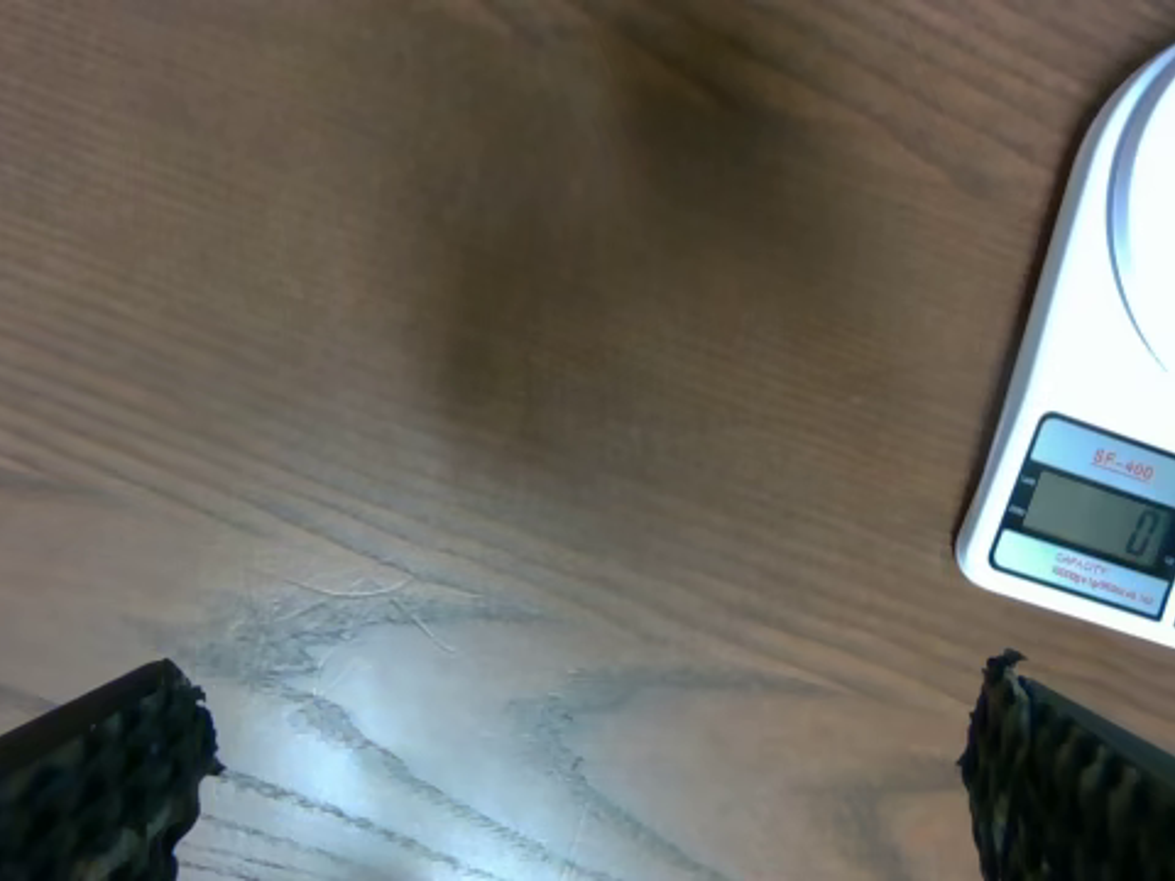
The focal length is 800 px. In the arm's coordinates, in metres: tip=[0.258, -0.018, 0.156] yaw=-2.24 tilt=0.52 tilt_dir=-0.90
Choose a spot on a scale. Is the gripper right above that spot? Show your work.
Scale: pixel (1171, 510)
Where the gripper would land: (523, 568)
Gap right in the image ≈ 0.215 m
Gap up in the image ≈ 0.021 m
Image right, in the arm's axes = (cos(yaw), sin(yaw)) = (cos(-2.24), sin(-2.24)) = (-0.620, -0.784)
Image up, in the arm's axes = (-sin(yaw), cos(yaw)) = (0.784, -0.620)
Move = gap right * image right + gap up * image up = 0.215 * (-0.620, -0.784) + 0.021 * (0.784, -0.620) = (-0.117, -0.182) m
Target = tip + move = (0.258, -0.018) + (-0.117, -0.182) = (0.141, -0.200) m
Length of the move = sqrt((-0.117)^2 + (-0.182)^2) = 0.216 m
Lined up (within 0.02 m)? 0.216 >= 0.02, so no
